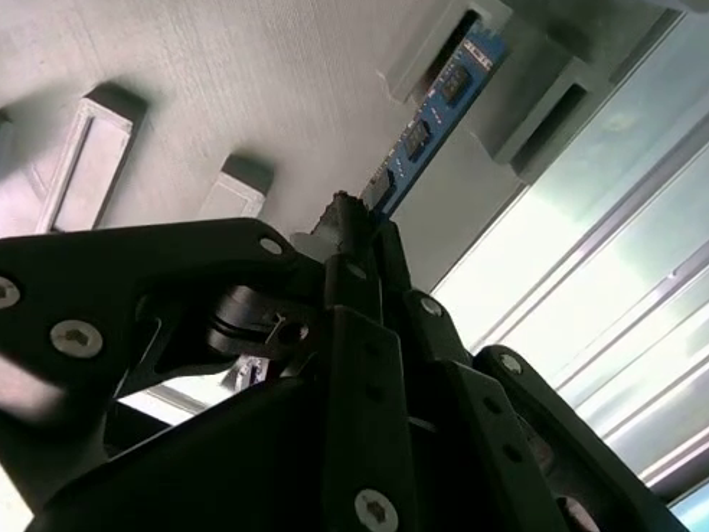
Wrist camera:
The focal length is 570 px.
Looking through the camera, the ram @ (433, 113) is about 15.0 centimeters away.
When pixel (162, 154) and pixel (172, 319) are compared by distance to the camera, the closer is pixel (172, 319).
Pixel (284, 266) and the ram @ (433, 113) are 6.2 centimeters apart.
